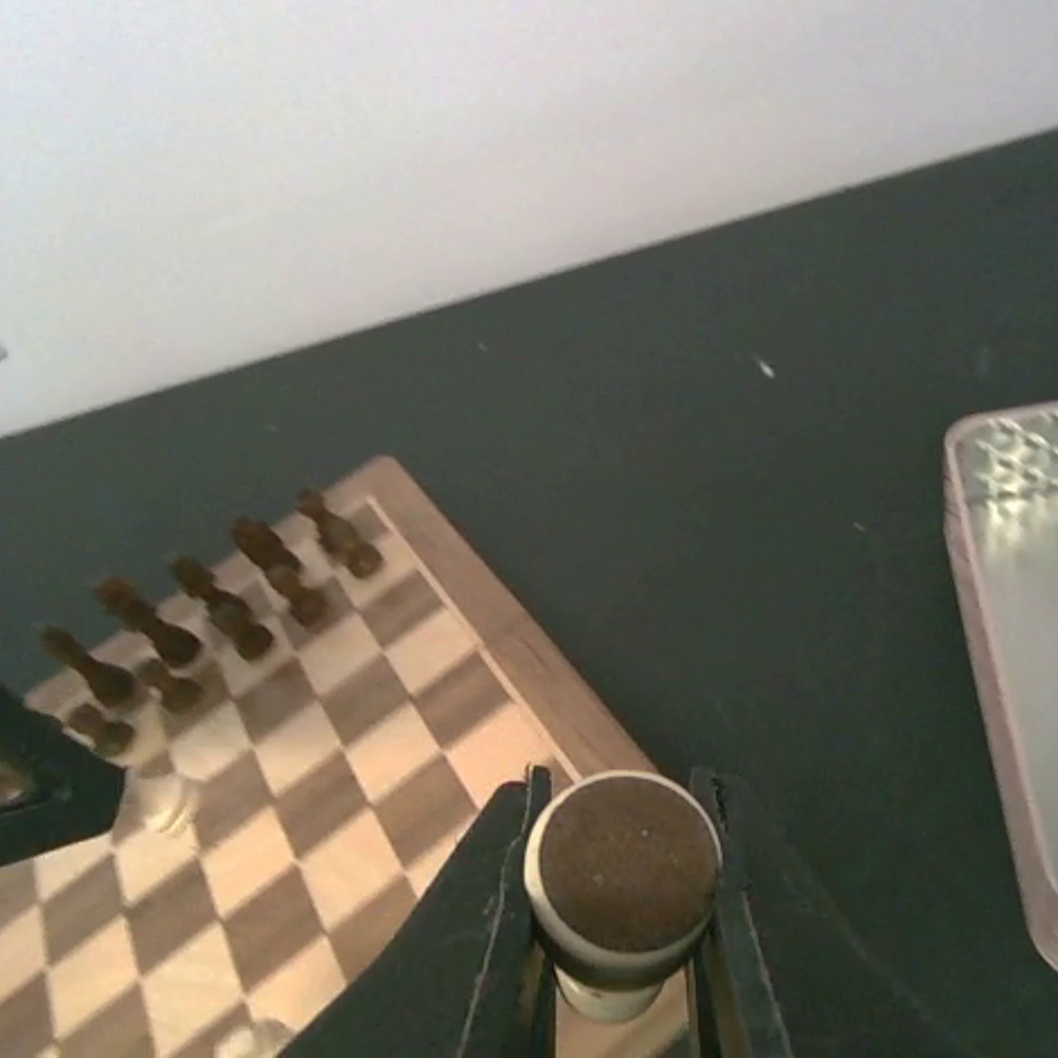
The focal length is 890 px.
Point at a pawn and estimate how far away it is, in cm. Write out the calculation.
Pixel: (113, 732)
Edge pixels: (70, 716), (127, 748)
Span in the image = sqrt((127 - 70)**2 + (748 - 716)**2) = 65 px
Actual span ~ 2.5 cm
Depth = focal length * actual span / span in the image = 890 * 2.5 / 65 = 34.2 cm
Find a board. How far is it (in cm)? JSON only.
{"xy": [343, 755], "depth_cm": 32.5}
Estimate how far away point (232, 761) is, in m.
0.34
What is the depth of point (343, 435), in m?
0.51
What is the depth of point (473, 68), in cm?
50.2
